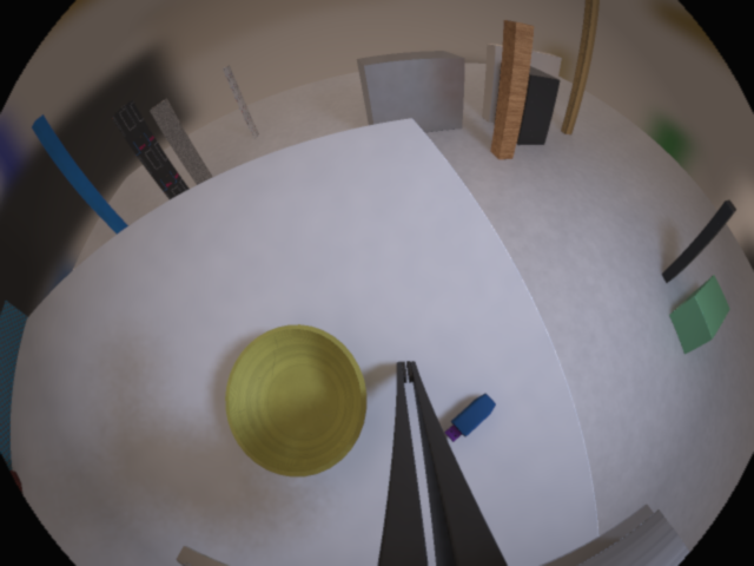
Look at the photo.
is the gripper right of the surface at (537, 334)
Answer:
no
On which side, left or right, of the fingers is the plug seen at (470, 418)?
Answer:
right
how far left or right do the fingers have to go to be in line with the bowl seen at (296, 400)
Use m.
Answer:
left by 0.067 m
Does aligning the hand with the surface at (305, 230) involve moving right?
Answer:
no
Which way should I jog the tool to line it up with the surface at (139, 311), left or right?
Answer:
left
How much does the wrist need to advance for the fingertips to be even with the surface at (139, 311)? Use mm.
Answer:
53 mm
